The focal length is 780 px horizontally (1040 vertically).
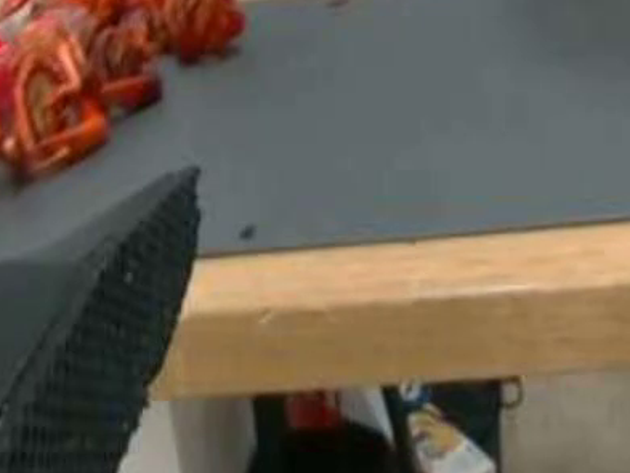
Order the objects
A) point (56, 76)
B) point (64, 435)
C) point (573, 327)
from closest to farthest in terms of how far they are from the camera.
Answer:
point (64, 435)
point (573, 327)
point (56, 76)

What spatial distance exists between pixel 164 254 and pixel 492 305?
0.117 m

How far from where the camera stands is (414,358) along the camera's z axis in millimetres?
218

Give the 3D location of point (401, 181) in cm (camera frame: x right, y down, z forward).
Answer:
(3.2, -1.5, 27.6)

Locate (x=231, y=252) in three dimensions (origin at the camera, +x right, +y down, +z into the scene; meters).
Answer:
(-0.025, 0.003, 0.257)

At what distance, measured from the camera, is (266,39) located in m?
0.509

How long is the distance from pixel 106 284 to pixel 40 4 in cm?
46.0

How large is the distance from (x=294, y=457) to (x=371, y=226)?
3.985 ft

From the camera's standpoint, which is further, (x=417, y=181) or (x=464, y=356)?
(x=417, y=181)

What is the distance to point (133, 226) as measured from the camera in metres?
0.106

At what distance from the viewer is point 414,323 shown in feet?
0.705

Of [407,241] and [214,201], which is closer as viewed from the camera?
[407,241]

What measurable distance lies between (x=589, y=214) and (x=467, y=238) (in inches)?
1.50

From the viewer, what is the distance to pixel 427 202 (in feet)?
0.849

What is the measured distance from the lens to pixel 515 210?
0.791 ft

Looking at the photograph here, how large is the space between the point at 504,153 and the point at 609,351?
9.1 cm

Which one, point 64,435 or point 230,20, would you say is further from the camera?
point 230,20

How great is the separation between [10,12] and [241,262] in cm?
36.3

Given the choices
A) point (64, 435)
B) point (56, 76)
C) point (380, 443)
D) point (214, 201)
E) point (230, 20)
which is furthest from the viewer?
point (380, 443)

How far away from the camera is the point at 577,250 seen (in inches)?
8.45

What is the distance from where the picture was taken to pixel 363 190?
27.7 centimetres

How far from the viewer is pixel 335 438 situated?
1.450 meters

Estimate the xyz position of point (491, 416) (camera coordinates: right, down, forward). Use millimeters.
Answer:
(324, 246, 1404)
